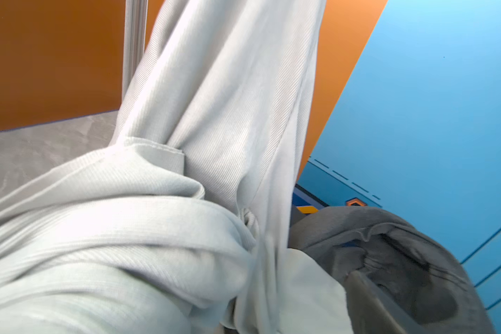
### To grab the cloth seen at [114, 298], do I steer left or right?
left

